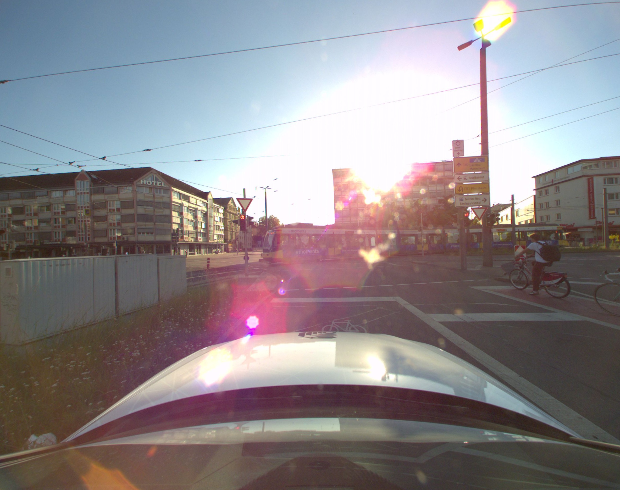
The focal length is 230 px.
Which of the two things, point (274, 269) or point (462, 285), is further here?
point (274, 269)

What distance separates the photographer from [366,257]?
1015 inches

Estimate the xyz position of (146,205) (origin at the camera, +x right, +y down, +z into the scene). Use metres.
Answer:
(-36.74, -8.16, 50.62)

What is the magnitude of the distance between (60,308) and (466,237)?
3387cm

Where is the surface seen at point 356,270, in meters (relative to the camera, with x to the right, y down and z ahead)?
(2.46, 1.56, 13.43)

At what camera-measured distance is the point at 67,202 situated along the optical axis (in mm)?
50980

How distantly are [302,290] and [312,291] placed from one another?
1.09 feet

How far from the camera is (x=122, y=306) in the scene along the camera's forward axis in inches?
166

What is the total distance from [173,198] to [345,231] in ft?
162

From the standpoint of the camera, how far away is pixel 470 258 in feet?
64.2

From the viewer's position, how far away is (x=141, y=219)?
164ft

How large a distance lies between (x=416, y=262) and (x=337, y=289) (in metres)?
11.3

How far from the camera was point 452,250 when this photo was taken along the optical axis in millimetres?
25662

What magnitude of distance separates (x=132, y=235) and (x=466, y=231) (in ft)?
213

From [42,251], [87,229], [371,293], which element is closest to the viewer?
[371,293]

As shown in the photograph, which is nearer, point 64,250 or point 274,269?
point 274,269

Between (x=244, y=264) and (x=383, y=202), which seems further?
(x=383, y=202)

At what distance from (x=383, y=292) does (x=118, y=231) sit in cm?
6191

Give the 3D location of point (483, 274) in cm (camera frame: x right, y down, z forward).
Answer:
(781, 139, 1074)

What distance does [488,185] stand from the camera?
12.7m

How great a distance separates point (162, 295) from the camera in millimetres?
5085

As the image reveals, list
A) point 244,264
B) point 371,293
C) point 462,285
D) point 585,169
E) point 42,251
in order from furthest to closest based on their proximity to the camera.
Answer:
point 42,251 → point 585,169 → point 244,264 → point 462,285 → point 371,293

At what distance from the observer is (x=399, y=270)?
1280 centimetres
